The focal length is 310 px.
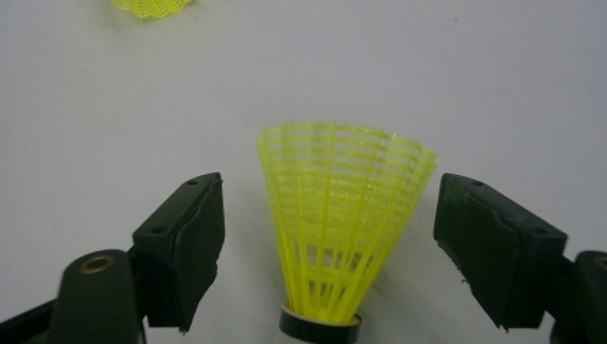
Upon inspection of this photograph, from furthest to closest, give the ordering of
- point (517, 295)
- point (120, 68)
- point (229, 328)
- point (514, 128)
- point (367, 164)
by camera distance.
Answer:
point (120, 68) > point (514, 128) > point (229, 328) > point (367, 164) > point (517, 295)

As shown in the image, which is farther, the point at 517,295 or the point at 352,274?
the point at 352,274

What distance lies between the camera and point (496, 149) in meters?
0.155

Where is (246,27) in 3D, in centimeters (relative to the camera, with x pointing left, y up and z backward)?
(3.6, 9.2, -19.8)

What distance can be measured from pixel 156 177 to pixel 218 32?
10.4 cm

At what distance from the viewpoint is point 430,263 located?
13.0 cm

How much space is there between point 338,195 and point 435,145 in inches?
3.56

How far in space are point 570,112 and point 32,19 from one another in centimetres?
33.0

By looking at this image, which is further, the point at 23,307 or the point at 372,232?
the point at 23,307

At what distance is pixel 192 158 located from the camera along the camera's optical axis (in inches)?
6.04

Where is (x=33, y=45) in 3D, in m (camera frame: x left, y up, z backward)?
(0.166, 0.078, -0.191)

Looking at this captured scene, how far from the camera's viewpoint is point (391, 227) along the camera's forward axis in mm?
95

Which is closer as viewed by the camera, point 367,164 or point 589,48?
point 367,164

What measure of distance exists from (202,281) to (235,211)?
0.212 ft

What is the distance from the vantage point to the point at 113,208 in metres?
0.141

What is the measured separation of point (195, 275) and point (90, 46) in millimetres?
188

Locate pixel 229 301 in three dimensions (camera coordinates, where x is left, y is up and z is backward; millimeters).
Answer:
(29, -51, -123)

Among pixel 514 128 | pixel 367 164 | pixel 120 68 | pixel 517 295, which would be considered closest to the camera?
pixel 517 295

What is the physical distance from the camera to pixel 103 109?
0.550 feet

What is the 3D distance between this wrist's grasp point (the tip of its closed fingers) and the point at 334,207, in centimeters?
2.2

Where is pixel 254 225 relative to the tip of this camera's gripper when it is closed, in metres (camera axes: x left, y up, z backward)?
(0.030, -0.017, -0.025)

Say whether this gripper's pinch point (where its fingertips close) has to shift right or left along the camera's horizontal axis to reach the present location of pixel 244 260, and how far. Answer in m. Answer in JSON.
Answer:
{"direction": "left", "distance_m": 0.033}

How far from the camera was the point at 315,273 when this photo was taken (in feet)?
0.316

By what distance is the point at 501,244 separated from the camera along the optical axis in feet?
0.228

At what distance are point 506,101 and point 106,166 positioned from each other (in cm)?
21.2

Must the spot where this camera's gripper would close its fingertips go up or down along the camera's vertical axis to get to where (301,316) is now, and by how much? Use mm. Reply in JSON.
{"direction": "down", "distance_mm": 38}

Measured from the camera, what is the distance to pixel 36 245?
0.133m
